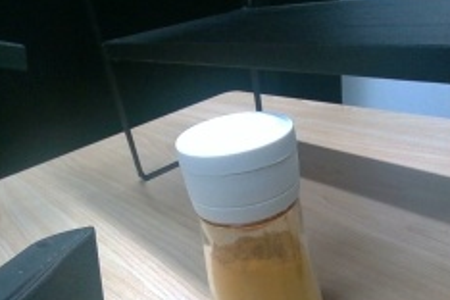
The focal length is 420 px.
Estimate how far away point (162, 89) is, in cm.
112.6
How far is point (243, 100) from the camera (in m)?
0.952
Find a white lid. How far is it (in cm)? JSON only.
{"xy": [237, 150], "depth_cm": 21.7}
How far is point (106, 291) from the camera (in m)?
0.405
